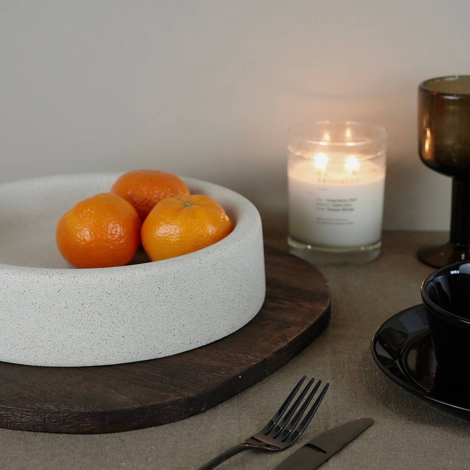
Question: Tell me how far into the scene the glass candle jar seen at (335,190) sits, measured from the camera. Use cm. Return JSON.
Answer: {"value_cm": 66.2}

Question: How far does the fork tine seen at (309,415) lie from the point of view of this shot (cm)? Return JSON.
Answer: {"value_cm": 50.8}

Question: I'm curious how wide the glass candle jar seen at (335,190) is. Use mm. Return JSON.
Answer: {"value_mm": 73}

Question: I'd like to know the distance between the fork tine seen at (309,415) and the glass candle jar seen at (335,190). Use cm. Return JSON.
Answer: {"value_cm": 21.1}

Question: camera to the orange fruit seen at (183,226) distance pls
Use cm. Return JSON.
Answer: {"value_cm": 56.8}

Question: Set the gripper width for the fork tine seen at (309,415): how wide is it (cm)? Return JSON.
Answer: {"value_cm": 0.4}

